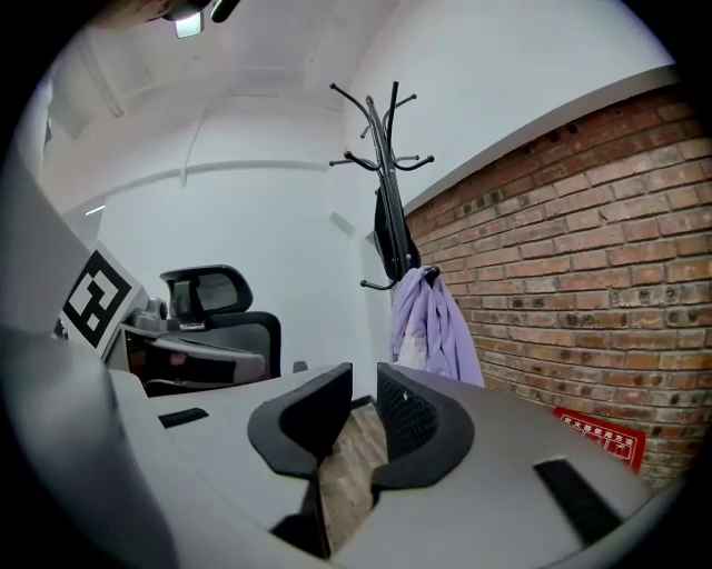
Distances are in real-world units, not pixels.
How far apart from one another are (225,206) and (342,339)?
1347 millimetres

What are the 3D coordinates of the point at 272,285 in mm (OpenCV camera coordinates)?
(-624, 16, 1087)

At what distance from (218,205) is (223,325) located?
1.101 metres

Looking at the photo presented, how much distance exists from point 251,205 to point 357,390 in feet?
5.498

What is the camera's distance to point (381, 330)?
1226 millimetres

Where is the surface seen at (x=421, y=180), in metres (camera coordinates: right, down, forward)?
(0.266, -0.458, 0.660)

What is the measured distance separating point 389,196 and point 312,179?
1.166 metres

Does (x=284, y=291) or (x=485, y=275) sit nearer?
(x=485, y=275)

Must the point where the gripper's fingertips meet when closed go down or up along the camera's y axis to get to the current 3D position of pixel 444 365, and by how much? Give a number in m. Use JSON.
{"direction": "down", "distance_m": 0.099}

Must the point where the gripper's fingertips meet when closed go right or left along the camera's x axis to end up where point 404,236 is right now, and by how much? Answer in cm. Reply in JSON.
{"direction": "right", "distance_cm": 11.7}

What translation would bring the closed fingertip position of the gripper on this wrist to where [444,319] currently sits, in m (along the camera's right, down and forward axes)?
(0.161, 0.016, 0.184)

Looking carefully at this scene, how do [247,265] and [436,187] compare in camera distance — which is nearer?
[436,187]

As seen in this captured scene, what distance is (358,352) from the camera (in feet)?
4.152

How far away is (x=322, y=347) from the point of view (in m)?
1.174

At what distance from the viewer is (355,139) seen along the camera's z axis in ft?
3.807

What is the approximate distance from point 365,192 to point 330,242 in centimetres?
45.9

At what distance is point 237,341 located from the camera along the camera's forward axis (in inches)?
17.38

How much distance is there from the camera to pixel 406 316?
315mm

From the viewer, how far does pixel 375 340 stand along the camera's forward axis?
3.963 feet

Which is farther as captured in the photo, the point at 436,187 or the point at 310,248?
the point at 310,248

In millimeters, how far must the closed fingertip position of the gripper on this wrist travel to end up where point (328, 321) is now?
1154

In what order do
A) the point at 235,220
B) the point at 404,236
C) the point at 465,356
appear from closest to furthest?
the point at 465,356 < the point at 404,236 < the point at 235,220

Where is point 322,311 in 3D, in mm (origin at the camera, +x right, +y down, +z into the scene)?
(-290, 213, 1202)

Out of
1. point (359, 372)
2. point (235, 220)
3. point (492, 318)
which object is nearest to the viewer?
point (492, 318)

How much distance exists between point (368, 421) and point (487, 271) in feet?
4.219

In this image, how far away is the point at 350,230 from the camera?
128.6cm

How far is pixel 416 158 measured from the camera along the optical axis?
539 mm
